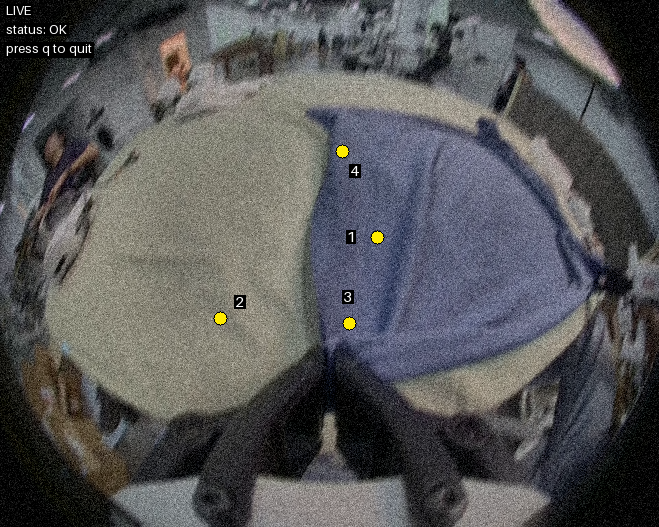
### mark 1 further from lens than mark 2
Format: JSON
{"estimate": true}

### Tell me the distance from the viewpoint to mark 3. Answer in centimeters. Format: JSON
{"estimate_cm": 14.4}

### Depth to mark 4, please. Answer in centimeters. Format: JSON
{"estimate_cm": 22.6}

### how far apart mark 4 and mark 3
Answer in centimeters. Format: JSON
{"estimate_cm": 20.9}

